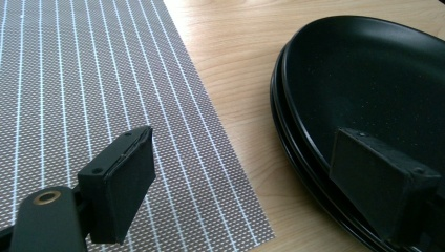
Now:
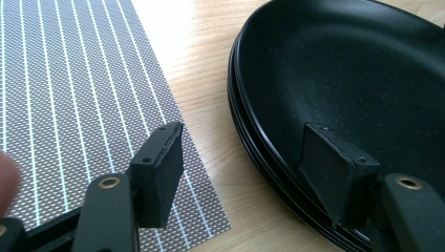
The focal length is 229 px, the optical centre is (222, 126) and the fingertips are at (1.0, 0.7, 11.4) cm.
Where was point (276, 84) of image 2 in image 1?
[316, 102]
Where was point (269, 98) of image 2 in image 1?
[311, 115]
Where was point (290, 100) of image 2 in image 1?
[330, 117]
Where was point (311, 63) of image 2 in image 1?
[345, 83]
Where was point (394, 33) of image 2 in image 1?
[421, 56]
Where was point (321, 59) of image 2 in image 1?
[354, 79]
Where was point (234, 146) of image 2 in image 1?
[274, 159]
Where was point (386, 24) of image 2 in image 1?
[414, 48]
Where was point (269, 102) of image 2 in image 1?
[312, 119]
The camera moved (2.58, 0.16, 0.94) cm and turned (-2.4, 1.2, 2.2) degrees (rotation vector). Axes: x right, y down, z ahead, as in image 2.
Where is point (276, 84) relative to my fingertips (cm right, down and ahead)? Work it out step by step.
Same point in image 1: (316, 102)
Lens distortion: small
Corrected for the turn = (316, 102) rotated by (2.4, -1.2, -2.2) degrees = (310, 89)
Disparity in x = 310 - 276 = 34 px
Pixels from centre = 310 - 222 = 88 px
Depth = (focal length × move right - pixels from centre × move ahead) / disparity = (229 × 2.58 - 88 × 0.94) / 34 = (590.82 - 82.72) / 34 = 508.1 / 34 = 14.9 cm
Right of the camera = (x - centre x) × depth / focal length = (276 - 222) × 14.9 / 229 = 3.5 cm
Down from the camera = (y - centre y) × depth / focal length = (84 - 126) × 14.9 / 229 = -2.7 cm
Offset = (right, down, depth) - fingertips = (3.5, -2.7, 14.9) - (1.0, 0.7, 11.4) = (2.5, -3.4, 3.5) cm
Between the fingers? no
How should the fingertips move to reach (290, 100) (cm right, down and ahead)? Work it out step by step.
Same point in image 1: (330, 117)
Lens distortion: small
Corrected for the turn = (330, 117) rotated by (2.4, -1.2, -2.2) degrees = (324, 103)
Disparity in x = 324 - 290 = 34 px
Pixels from centre = 324 - 222 = 102 px
Depth = (focal length × move right - pixels from centre × move ahead) / disparity = (229 × 2.58 - 102 × 0.94) / 34 = (590.82 - 95.88) / 34 = 494.94 / 34 = 14.6 cm
Right of the camera = (x - centre x) × depth / focal length = (290 - 222) × 14.6 / 229 = 4.3 cm
Down from the camera = (y - centre y) × depth / focal length = (100 - 126) × 14.6 / 229 = -1.7 cm
Offset = (right, down, depth) - fingertips = (4.3, -1.7, 14.6) - (1.0, 0.7, 11.4) = (3.3, -2.4, 3.2) cm
Between the fingers? no
